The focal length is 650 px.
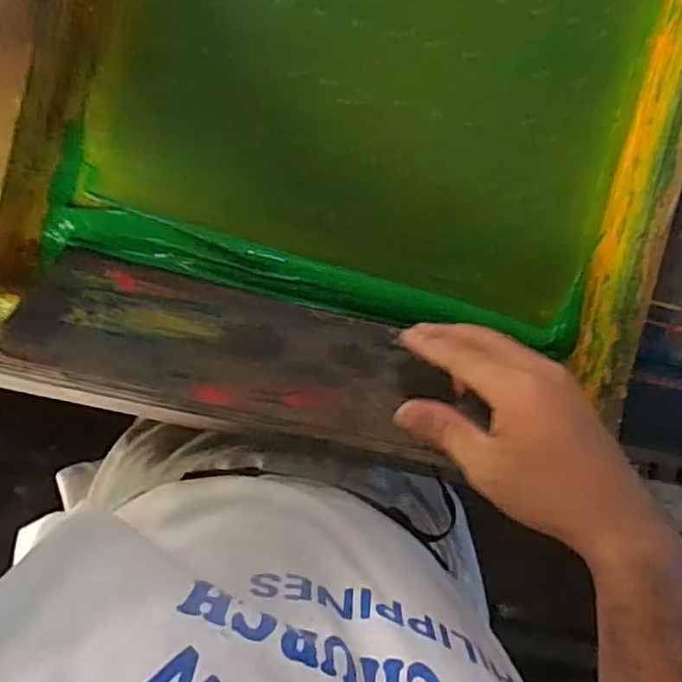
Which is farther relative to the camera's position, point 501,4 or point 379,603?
point 501,4

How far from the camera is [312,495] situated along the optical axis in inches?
16.56

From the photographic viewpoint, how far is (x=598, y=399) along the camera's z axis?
0.49 meters

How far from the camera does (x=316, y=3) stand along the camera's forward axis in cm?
48.9

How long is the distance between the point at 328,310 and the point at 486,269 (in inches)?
5.13

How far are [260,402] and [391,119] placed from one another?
0.24 metres

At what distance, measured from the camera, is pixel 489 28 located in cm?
50.1

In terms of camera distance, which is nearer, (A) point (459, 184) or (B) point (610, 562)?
(B) point (610, 562)

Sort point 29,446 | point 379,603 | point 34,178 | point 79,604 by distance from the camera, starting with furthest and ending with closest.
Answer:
1. point 29,446
2. point 34,178
3. point 379,603
4. point 79,604

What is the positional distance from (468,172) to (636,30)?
0.575 ft

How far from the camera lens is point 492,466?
357 millimetres

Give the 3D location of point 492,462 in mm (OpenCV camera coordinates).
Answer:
(84, 67, 357)

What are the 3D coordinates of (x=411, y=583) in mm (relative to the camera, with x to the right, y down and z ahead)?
(39, 135, 361)

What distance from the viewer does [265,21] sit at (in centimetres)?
48.6

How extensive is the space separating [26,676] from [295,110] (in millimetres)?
411

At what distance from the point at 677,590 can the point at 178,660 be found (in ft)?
0.81

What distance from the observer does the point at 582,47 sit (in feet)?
1.66

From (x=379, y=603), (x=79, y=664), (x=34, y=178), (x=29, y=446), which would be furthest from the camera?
(x=29, y=446)

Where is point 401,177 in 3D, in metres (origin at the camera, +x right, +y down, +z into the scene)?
(0.047, -0.128, 0.508)

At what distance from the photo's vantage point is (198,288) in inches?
18.88

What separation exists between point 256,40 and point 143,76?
8.7 centimetres

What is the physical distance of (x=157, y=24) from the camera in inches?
18.70

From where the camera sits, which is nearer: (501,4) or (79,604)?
(79,604)
